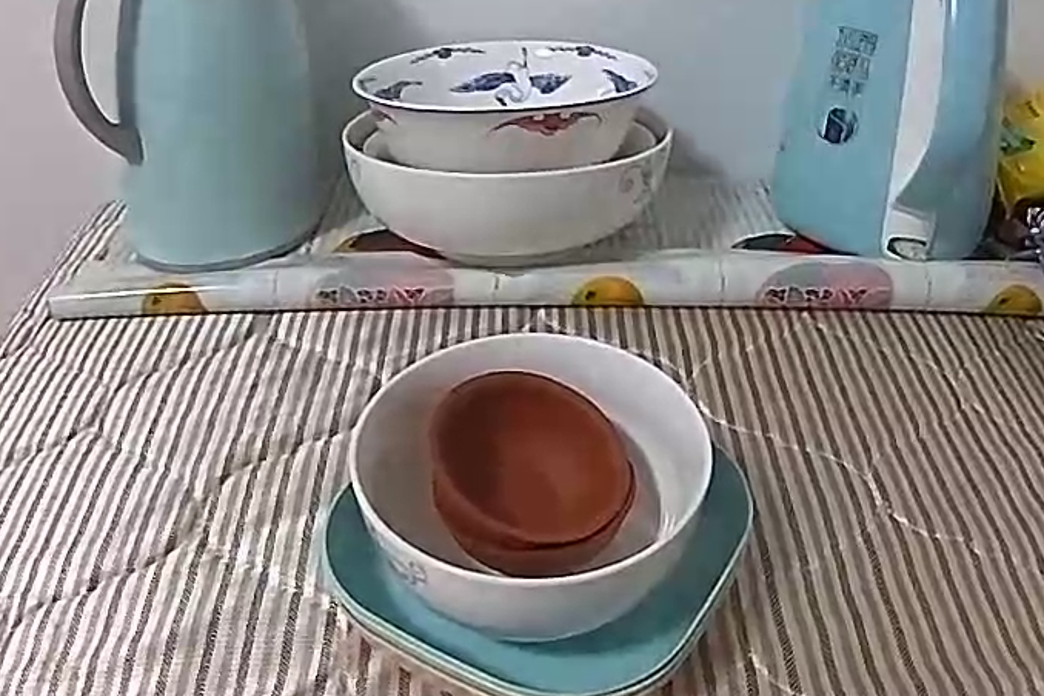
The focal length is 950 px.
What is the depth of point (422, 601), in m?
0.30
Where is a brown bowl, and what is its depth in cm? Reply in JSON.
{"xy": [530, 465], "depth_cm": 33.8}
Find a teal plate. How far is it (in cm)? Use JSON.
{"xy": [615, 661], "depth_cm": 31.1}
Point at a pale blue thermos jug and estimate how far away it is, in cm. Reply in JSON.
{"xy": [213, 133], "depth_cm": 47.2}
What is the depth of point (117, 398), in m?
0.43
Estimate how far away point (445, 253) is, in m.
0.51
